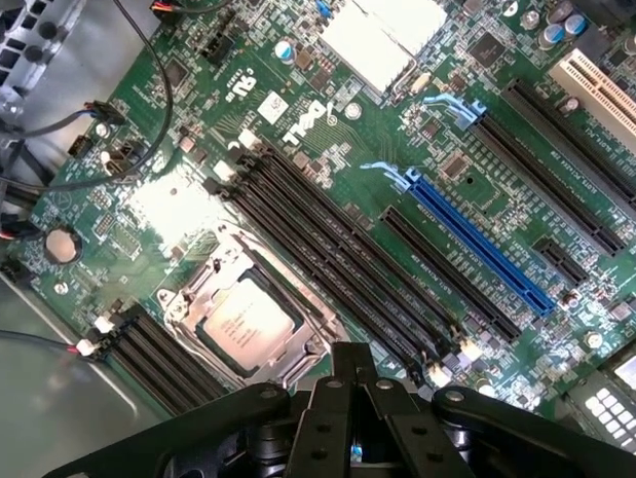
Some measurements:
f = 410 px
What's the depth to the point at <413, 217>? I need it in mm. That's 206mm.
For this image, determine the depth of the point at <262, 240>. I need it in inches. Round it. Maybe 9in.
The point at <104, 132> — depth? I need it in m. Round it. Estimated at 0.23m.
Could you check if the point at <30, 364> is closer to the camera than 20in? yes
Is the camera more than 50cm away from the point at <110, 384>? no
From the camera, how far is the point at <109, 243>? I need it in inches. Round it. 9in.
